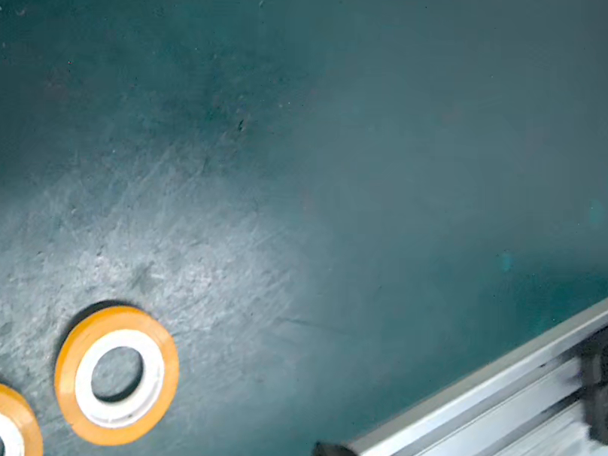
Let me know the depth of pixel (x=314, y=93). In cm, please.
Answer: 25.1 centimeters
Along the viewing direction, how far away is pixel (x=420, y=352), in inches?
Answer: 12.7 inches
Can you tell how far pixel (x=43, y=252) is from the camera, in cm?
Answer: 18.0 centimeters
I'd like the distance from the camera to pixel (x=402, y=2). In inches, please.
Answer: 10.9 inches
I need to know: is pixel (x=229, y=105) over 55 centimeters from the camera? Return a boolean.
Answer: False
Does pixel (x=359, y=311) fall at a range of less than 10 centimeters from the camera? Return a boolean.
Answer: False
